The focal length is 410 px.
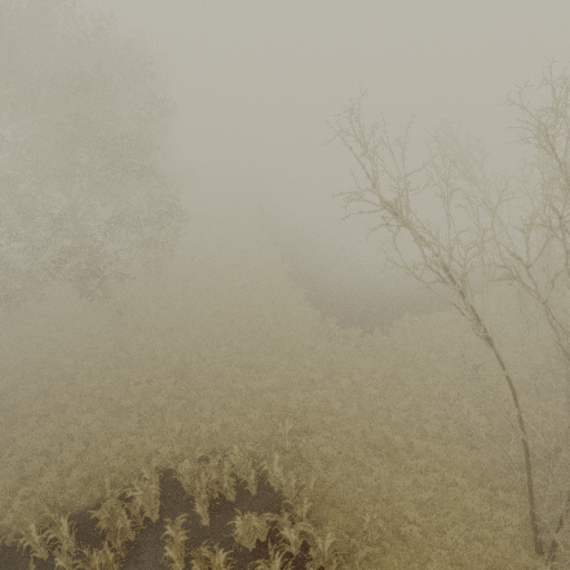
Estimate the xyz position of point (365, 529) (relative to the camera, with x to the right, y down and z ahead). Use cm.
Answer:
(221, 694, 1181)

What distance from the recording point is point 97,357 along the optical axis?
69.7 feet

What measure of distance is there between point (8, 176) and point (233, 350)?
18348mm

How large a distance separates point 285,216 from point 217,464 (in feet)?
98.8

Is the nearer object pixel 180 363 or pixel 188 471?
pixel 188 471

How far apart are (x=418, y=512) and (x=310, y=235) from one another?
1011 inches

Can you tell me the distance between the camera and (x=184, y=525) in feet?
43.0

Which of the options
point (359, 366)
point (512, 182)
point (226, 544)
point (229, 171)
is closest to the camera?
point (226, 544)

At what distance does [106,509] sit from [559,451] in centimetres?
1229

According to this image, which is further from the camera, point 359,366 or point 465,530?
point 359,366

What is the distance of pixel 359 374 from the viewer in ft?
63.1

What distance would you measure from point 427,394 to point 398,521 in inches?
230

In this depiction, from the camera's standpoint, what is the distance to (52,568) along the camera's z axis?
11990mm

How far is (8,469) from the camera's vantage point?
14889 mm

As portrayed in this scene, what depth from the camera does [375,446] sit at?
15.3 meters

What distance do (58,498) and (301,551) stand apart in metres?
8.69

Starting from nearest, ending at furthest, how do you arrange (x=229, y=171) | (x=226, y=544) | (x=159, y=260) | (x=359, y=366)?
(x=226, y=544) → (x=359, y=366) → (x=159, y=260) → (x=229, y=171)

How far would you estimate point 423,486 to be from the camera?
13784mm

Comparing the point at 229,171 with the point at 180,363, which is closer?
the point at 180,363

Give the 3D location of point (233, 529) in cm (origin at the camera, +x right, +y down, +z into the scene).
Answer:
(-157, 726, 1189)

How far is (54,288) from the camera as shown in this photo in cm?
3055
